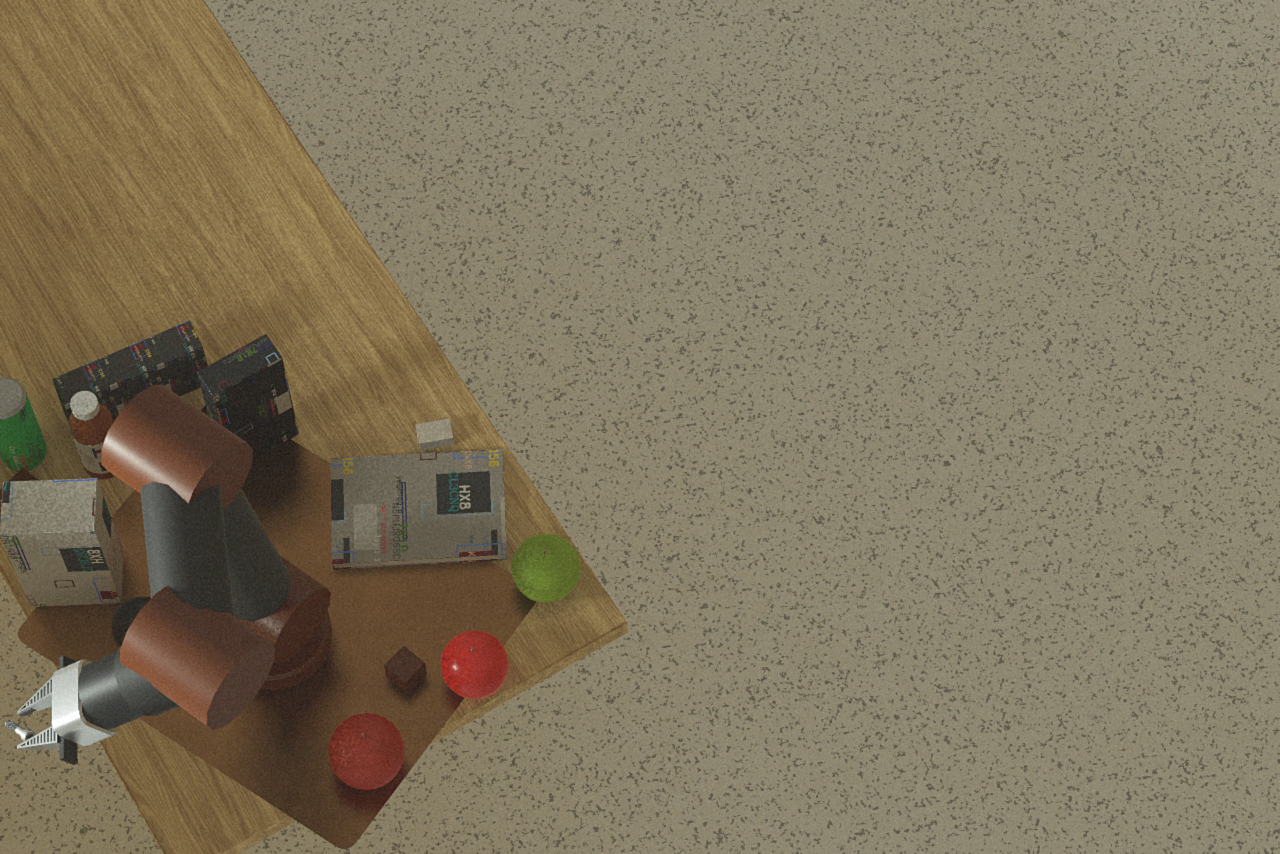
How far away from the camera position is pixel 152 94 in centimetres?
366.2

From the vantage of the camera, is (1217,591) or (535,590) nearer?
(535,590)

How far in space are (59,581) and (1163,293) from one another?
1.716 m

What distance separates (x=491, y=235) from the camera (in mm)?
4295

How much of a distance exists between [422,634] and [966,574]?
0.991m

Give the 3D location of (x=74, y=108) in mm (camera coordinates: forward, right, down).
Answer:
(3652, -688, -387)

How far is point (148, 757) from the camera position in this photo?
3.252m

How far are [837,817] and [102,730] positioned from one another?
132.0 centimetres

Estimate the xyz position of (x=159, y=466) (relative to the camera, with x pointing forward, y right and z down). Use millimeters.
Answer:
(2793, -447, 37)

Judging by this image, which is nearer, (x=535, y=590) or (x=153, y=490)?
(x=153, y=490)

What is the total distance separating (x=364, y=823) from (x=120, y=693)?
504mm

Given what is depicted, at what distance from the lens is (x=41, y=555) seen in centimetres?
322.4

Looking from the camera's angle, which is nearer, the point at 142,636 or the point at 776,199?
the point at 142,636

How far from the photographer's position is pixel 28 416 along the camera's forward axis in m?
3.333

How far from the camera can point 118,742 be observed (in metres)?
3.261

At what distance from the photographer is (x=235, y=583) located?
120.79 inches

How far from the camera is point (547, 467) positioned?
4.119 metres

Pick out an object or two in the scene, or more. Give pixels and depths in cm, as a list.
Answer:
- box (138, 370): 338.2 cm
